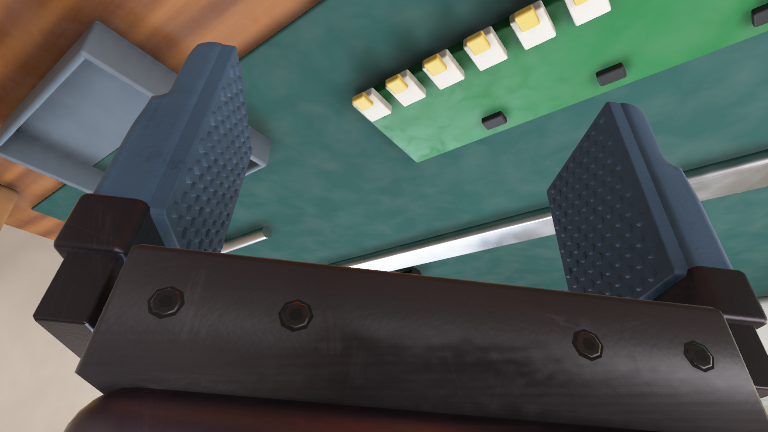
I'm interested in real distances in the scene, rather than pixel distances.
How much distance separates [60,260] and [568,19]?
1.965 m

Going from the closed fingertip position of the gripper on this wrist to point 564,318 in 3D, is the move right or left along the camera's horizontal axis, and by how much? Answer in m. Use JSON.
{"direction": "right", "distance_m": 0.019}

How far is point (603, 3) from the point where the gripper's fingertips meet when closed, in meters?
0.316

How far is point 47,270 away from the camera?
1678 mm

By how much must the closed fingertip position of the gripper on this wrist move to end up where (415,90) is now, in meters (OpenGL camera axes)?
(0.023, 0.101, -0.322)

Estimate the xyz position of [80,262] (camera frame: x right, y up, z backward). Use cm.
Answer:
(-4.8, -0.7, -7.1)

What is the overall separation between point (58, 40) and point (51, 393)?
5.362ft

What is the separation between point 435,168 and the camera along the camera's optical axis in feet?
2.011

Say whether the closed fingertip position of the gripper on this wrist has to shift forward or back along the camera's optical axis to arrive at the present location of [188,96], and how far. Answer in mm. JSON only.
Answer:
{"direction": "back", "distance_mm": 33}

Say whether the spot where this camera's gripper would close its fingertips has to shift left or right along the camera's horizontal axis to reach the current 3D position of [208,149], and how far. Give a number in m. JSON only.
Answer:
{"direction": "left", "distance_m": 0.047}

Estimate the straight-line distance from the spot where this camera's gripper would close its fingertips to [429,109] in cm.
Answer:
37.5

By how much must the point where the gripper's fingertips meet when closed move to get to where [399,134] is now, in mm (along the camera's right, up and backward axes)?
(10, 71, -402)

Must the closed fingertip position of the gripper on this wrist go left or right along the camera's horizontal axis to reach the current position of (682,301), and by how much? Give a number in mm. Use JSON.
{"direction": "right", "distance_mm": 49}

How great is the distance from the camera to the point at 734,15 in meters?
0.371

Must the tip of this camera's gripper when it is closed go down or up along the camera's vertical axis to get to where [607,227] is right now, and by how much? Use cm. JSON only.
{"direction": "down", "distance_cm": 2.8}

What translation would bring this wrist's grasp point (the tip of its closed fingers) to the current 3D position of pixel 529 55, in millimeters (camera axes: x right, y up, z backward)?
(127, 125, -290)

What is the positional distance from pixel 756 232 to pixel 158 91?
89.1cm

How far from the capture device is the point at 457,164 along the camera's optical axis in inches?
23.71

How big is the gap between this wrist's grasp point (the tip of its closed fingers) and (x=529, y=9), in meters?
0.292

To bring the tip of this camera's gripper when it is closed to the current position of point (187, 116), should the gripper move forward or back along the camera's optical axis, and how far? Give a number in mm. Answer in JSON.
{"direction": "back", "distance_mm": 36}
